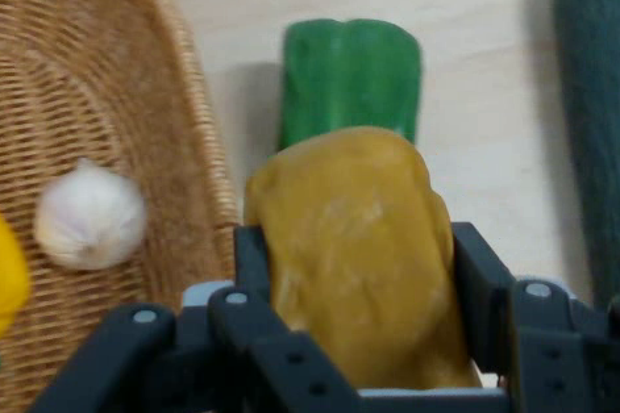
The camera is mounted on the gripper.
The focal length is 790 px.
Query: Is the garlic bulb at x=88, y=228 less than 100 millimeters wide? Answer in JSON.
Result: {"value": true}
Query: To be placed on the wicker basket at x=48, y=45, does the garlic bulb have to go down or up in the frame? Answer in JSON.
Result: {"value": "up"}
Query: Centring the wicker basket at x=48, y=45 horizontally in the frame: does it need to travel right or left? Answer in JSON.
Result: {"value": "right"}
